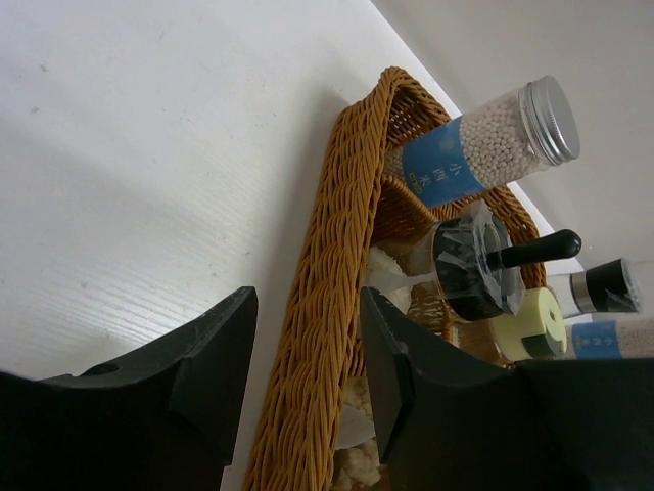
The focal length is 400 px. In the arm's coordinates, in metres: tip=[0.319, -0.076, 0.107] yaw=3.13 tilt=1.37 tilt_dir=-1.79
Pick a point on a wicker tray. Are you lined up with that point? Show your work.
Wicker tray: at (364, 207)
Where the gripper would land, going straight down: (187, 333)
Gap right in the picture: about 0.071 m
Gap up in the picture: about 0.077 m
Picture right, in the arm's axes = (cos(yaw), sin(yaw)) = (cos(3.13), sin(3.13)) = (-1.000, 0.012)
Picture up, in the arm's axes = (-sin(yaw), cos(yaw)) = (-0.012, -1.000)
Move = gap right * picture right + gap up * picture up = 0.071 * (-1.000, 0.012) + 0.077 * (-0.012, -1.000) = (-0.072, -0.076) m
New position = tip + move = (0.319, -0.076) + (-0.072, -0.076) = (0.247, -0.152) m
Length of the move = sqrt((-0.072)^2 + (-0.076)^2) = 0.105 m
Lined up (within 0.02 m)? 0.105 >= 0.02, so no
